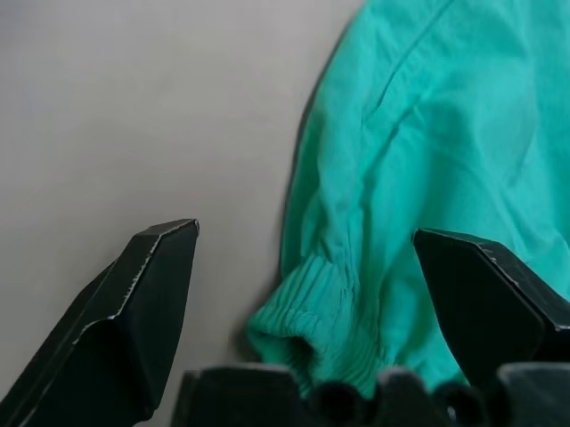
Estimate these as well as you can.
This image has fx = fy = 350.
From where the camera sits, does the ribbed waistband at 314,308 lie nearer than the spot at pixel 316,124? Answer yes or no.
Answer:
yes
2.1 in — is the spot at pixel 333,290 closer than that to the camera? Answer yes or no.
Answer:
no
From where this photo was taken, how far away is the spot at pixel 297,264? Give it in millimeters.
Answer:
around 120 mm
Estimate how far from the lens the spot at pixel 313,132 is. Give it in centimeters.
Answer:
around 12.2 cm
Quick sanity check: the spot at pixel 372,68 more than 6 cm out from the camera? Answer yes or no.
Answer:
yes
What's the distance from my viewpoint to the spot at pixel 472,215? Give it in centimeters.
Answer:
around 13.5 cm
